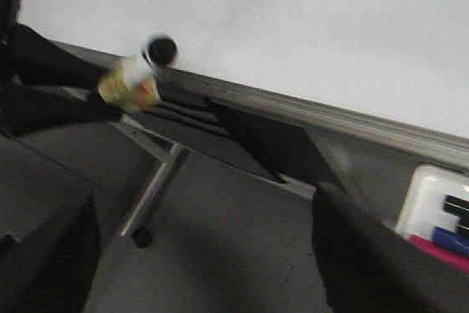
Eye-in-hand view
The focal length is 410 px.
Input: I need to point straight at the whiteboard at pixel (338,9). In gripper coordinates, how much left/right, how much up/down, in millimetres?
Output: right 92 millimetres / up 34 millimetres
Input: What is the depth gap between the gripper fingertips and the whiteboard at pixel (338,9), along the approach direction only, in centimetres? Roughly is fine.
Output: 18 centimetres
